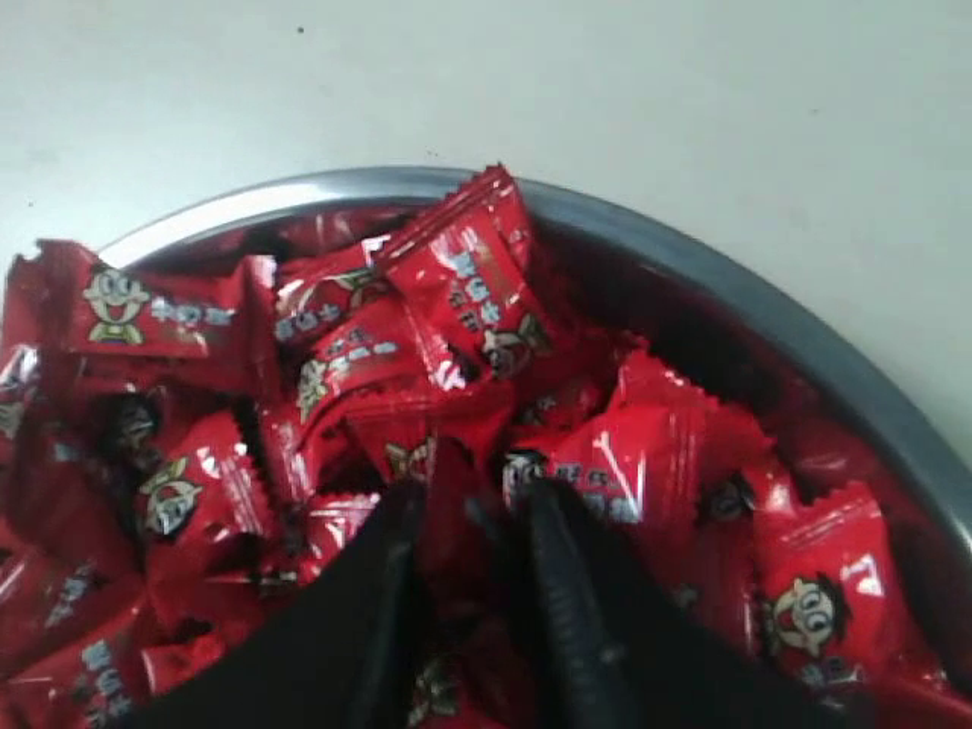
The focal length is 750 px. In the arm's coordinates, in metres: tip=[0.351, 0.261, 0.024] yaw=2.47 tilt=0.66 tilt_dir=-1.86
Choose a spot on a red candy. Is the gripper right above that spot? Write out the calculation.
Red candy: pixel (457, 518)
Going straight down, the gripper lands at: (480, 530)
Offset right in the image ≈ 0.000 m
Offset up in the image ≈ 0.001 m
Image right, in the arm's axes = (cos(yaw), sin(yaw)) = (cos(2.47), sin(2.47)) = (-0.783, 0.622)
Image up, in the arm's axes = (-sin(yaw), cos(yaw)) = (-0.622, -0.783)
Move = offset right * image right + offset up * image up = 0.000 * (-0.783, 0.622) + 0.001 * (-0.622, -0.783) = (-0.001, -0.001) m
New position = tip + move = (0.351, 0.261) + (-0.001, -0.001) = (0.350, 0.260) m
Length of the move = sqrt((-0.001)^2 + (-0.001)^2) = 0.001 m
Lined up (within 0.02 m)? 0.001 < 0.02, so yes
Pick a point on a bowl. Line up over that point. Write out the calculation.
Bowl: pixel (729, 290)
Going straight down, the gripper lands at: (480, 530)
Offset right in the image ≈ 0.042 m
Offset up in the image ≈ 0.039 m
Image right, in the arm's axes = (cos(yaw), sin(yaw)) = (cos(2.47), sin(2.47)) = (-0.783, 0.622)
Image up, in the arm's axes = (-sin(yaw), cos(yaw)) = (-0.622, -0.783)
Move = offset right * image right + offset up * image up = 0.042 * (-0.783, 0.622) + 0.039 * (-0.622, -0.783) = (-0.057, -0.004) m
New position = tip + move = (0.351, 0.261) + (-0.057, -0.004) = (0.294, 0.257) m
Length of the move = sqrt((-0.057)^2 + (-0.004)^2) = 0.057 m
Lined up before moving (within 0.02 m)? 0.057 >= 0.02, so no
